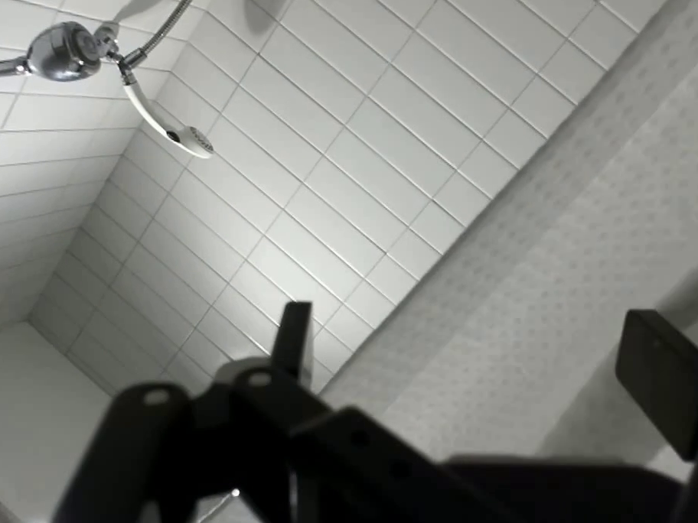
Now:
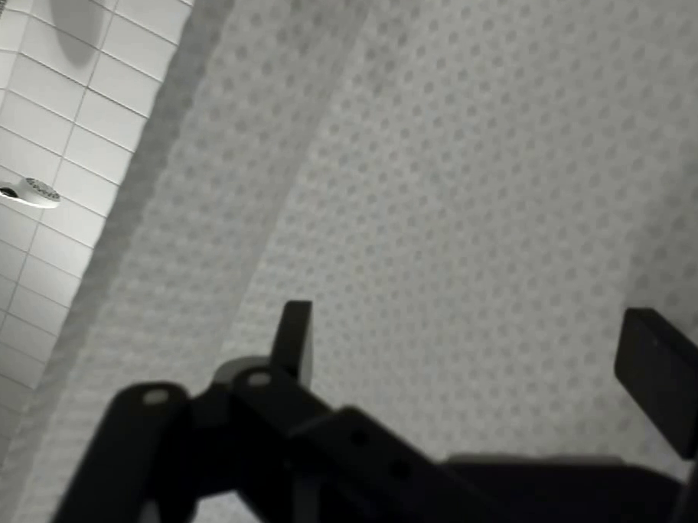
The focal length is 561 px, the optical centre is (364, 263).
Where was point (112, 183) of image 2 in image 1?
[258, 146]
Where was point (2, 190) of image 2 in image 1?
[168, 132]
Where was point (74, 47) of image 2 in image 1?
[256, 15]
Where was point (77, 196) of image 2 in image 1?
[225, 152]
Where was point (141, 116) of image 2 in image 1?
[299, 89]
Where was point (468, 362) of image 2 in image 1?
out of view
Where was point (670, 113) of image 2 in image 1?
out of view
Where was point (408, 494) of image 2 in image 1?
on the gripper
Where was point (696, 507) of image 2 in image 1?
on the gripper
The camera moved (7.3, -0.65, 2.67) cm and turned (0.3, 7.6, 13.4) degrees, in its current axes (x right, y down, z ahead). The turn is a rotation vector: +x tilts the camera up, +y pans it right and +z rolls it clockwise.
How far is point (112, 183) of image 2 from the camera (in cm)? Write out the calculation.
Match in image 1: (258, 146)
Lens distortion: small
Without the rotation = (258, 146) rotated by (-0.3, -7.6, -13.4) degrees = (154, 182)
Parallax in x = 154 - 112 = 42 px
Pixels from centre = 154 - 364 = -210 px
Depth = (focal length * move right - pixels from centre * move ahead) / parallax = (561 * 7.3 - (-210) * 2.67) / 42 = (4095.3 - (-560.7)) / 42 = 4656 / 42 = 110.9 cm
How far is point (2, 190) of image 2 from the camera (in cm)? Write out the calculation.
Match in image 1: (168, 132)
Lens distortion: small
Without the rotation = (168, 132) rotated by (-0.3, -7.6, -13.4) degrees = (54, 188)
Parallax in x = 54 - 2 = 52 px
Pixels from centre = 54 - 364 = -310 px
Depth = (focal length * move right - pixels from centre * move ahead) / parallax = (561 * 7.3 - (-310) * 2.67) / 52 = (4095.3 - (-827.7)) / 52 = 4923 / 52 = 94.7 cm
